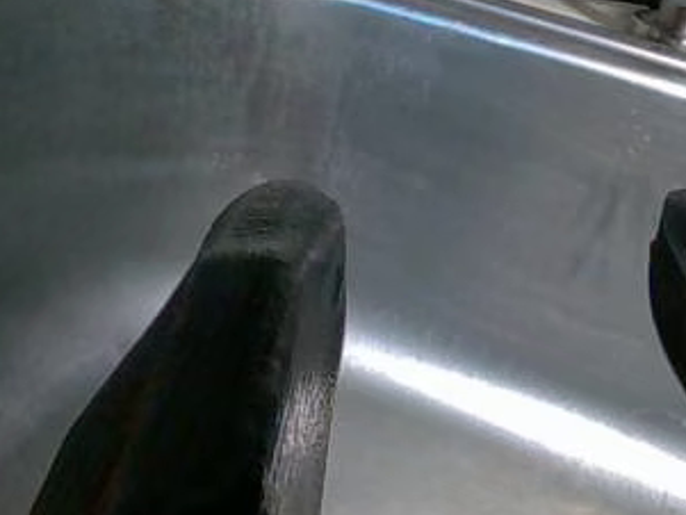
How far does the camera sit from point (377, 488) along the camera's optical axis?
1.264 feet

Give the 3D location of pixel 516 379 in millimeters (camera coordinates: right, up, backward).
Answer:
(79, -54, -417)

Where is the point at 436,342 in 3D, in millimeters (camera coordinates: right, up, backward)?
(43, -38, -421)

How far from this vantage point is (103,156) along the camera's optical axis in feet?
1.24

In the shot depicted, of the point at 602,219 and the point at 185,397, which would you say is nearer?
the point at 185,397

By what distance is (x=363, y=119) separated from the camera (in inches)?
15.23

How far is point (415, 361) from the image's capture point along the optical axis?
1.389 feet

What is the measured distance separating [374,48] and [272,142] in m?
0.06

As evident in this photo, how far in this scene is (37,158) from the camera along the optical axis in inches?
14.09

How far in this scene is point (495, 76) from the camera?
14.41 inches

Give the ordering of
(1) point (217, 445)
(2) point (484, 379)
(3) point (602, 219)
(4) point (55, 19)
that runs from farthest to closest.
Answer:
(2) point (484, 379)
(3) point (602, 219)
(4) point (55, 19)
(1) point (217, 445)

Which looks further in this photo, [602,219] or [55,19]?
[602,219]

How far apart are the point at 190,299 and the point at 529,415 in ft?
1.18

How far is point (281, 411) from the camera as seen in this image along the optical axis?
6.8 cm

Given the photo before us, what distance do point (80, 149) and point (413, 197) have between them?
0.14 m

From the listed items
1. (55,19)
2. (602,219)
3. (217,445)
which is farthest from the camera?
(602,219)

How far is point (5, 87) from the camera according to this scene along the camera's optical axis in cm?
33.4

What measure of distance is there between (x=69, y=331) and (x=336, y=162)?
13.0 centimetres

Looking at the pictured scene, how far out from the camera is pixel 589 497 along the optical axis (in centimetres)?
40.0

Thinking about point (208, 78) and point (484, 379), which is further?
point (484, 379)

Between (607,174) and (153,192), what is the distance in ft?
0.63

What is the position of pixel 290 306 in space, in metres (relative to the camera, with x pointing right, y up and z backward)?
(-0.004, -0.004, -0.074)

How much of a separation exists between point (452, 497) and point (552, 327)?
0.276ft
